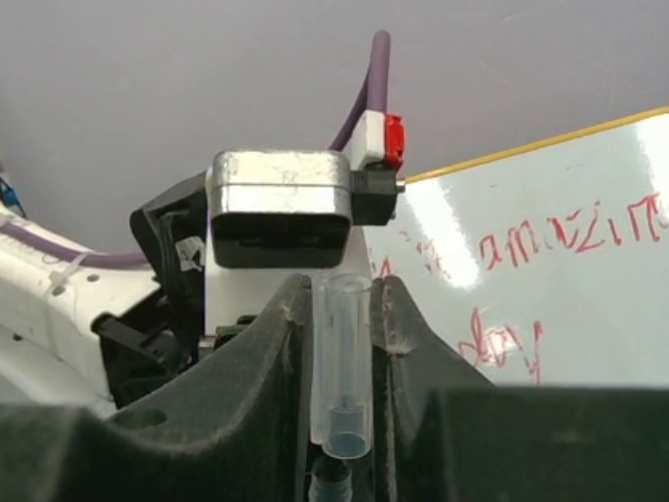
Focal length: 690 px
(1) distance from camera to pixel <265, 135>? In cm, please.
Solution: 67.3
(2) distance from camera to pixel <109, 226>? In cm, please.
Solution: 73.2
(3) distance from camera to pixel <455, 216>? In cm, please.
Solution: 58.7
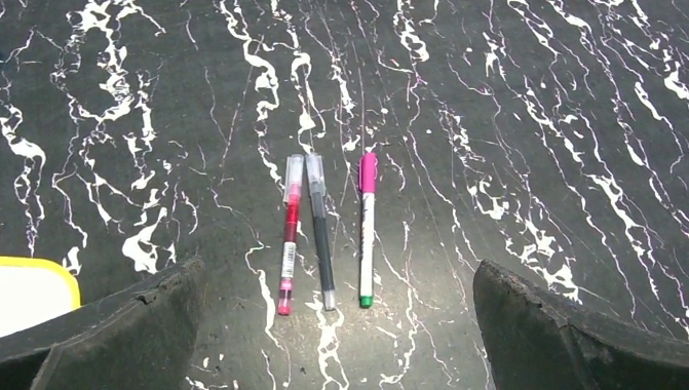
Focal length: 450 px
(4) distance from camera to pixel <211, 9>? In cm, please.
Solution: 47.4
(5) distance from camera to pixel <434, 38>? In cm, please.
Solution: 50.0
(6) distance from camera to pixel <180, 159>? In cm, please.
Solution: 39.6
